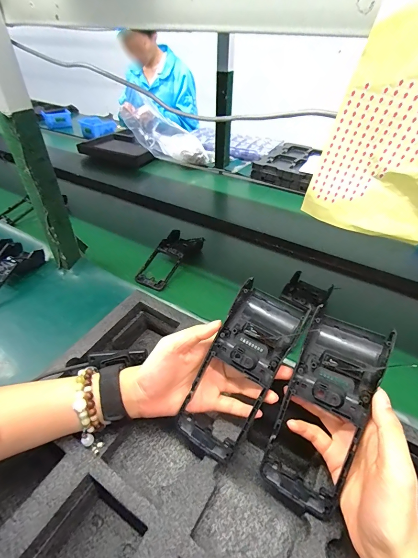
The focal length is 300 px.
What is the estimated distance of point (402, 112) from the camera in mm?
242

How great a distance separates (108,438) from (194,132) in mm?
1255

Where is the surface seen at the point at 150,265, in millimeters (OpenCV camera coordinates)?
(-134, -32, 693)

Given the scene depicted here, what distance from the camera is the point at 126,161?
3.811ft

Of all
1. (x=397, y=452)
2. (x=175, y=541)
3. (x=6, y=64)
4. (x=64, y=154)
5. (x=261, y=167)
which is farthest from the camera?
(x=64, y=154)

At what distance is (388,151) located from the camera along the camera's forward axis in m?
0.263

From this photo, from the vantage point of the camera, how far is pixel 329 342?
12.81 inches

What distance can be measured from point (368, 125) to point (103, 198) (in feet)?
2.751

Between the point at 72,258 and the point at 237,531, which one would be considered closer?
the point at 237,531

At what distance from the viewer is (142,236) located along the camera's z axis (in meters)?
0.900

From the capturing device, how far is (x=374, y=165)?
27.4cm

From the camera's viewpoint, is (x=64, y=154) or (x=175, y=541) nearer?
(x=175, y=541)

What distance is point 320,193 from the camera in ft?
0.996

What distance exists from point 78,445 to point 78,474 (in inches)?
1.08

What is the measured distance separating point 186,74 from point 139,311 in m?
1.437

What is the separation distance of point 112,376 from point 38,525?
142 millimetres

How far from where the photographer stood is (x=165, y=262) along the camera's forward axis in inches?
26.81

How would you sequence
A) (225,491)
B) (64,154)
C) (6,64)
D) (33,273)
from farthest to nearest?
(64,154) → (33,273) → (6,64) → (225,491)

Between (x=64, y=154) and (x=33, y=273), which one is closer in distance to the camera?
(x=33, y=273)

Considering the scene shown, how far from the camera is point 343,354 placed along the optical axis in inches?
12.44

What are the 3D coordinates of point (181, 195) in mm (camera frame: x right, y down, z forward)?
(-108, -322, 1155)

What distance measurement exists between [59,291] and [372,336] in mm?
564

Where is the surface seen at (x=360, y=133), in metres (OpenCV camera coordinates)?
(0.133, -0.127, 0.263)
